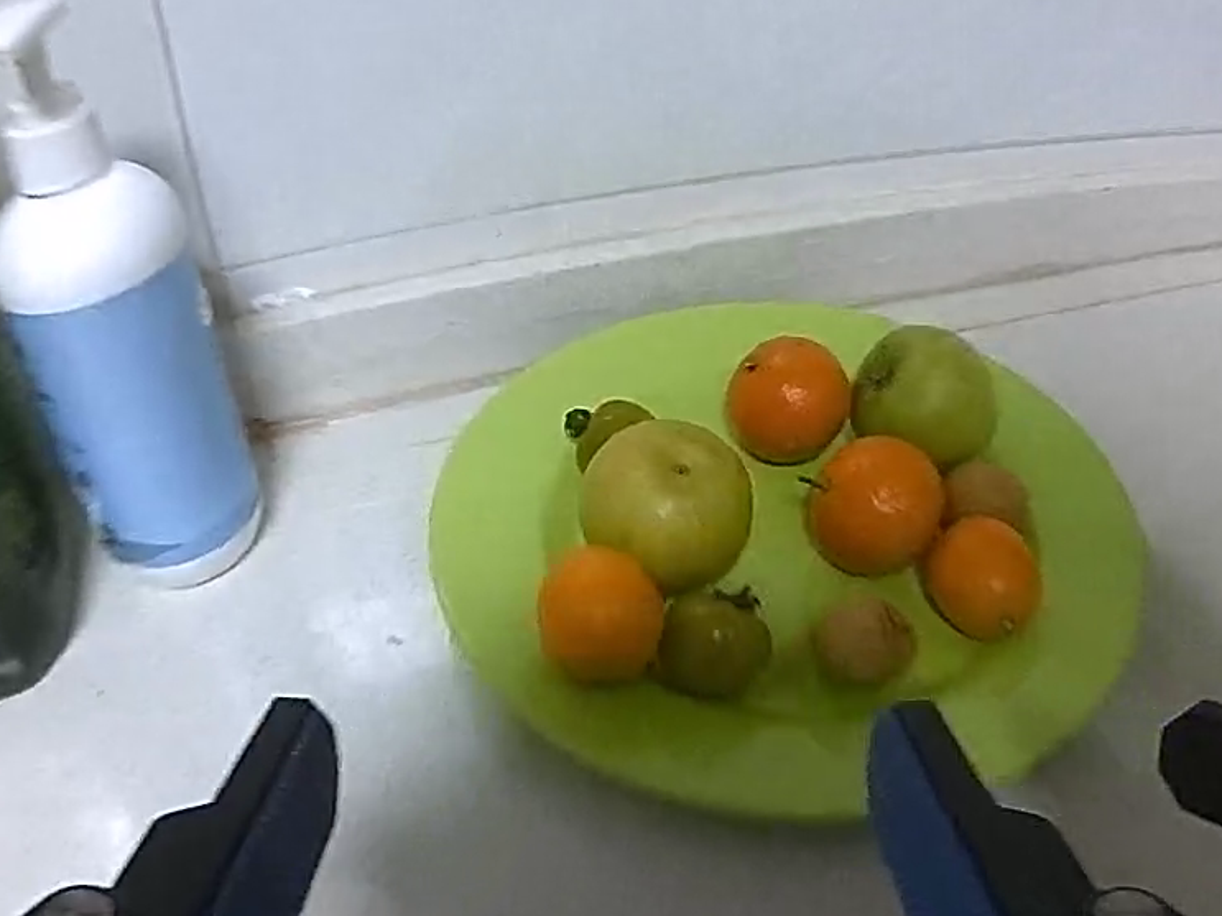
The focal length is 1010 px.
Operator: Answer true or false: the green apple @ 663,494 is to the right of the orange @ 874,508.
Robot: false
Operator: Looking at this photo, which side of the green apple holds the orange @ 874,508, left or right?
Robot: right
